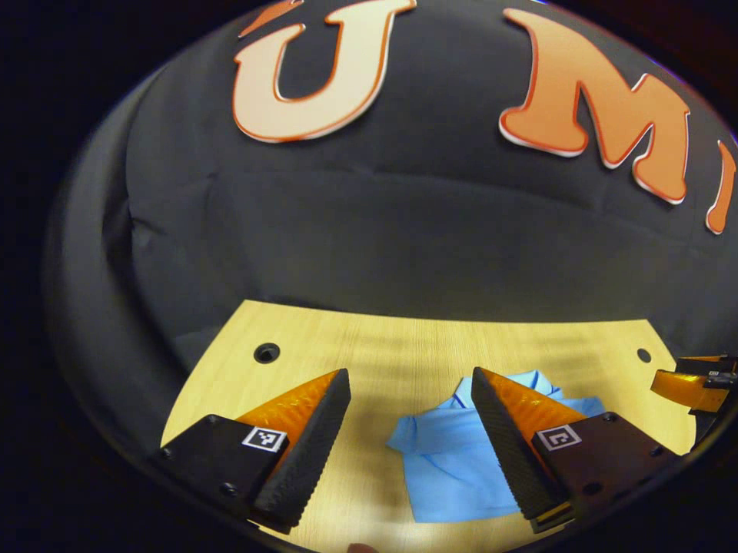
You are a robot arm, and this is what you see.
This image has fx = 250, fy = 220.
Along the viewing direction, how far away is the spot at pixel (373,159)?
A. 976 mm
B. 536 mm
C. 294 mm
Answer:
C.
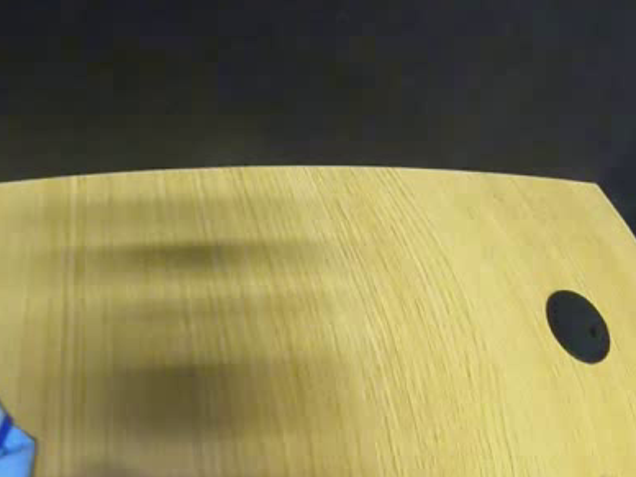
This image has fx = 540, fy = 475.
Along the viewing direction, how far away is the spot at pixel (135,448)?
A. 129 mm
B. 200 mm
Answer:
B.
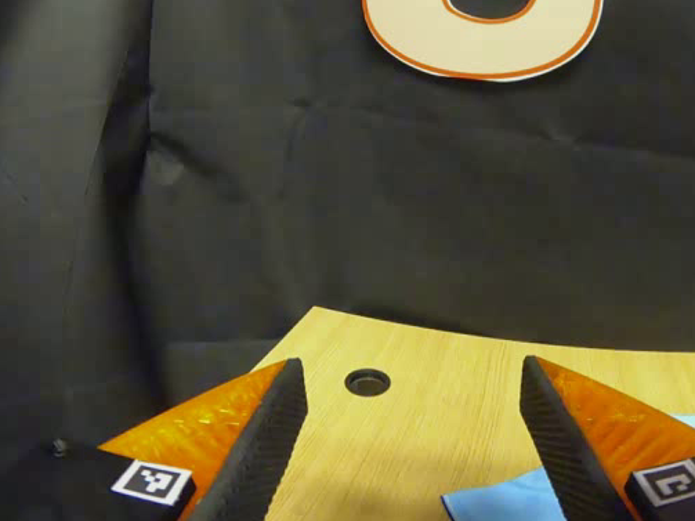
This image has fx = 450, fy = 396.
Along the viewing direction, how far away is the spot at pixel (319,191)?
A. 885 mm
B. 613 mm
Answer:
B.
